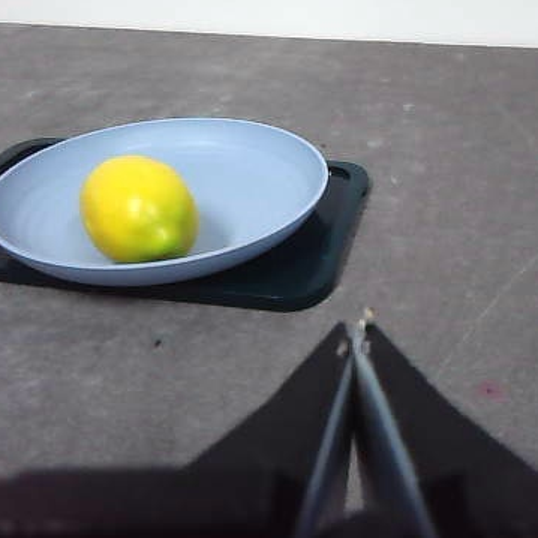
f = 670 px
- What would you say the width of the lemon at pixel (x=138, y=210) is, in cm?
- Roughly 5.7 centimetres.
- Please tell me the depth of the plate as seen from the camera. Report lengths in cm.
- Around 45.6 centimetres.
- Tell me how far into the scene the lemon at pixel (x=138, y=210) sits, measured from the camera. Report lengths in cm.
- 34.4 centimetres.
